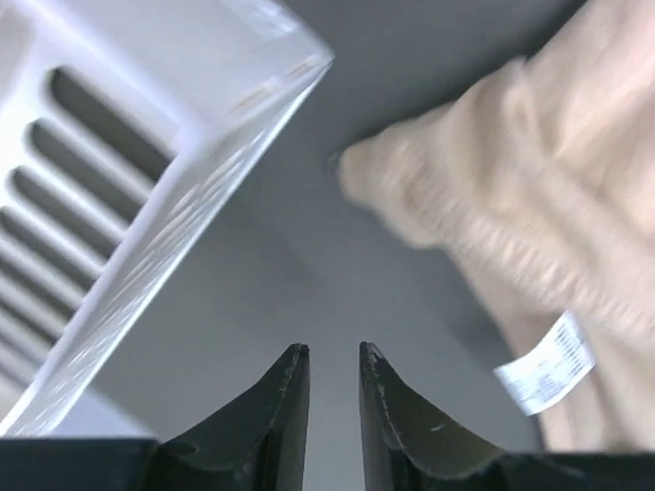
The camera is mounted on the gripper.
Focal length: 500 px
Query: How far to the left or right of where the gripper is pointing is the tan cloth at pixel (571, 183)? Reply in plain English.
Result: For the fingers to line up with the tan cloth at pixel (571, 183), the hand should shift 6.1 centimeters right.
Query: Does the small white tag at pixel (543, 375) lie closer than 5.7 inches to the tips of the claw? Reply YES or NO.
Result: YES
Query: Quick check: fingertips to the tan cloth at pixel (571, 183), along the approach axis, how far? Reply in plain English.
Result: Projected onto the approach axis, the distance from the fingertips to the tan cloth at pixel (571, 183) comes to 2.2 centimeters.
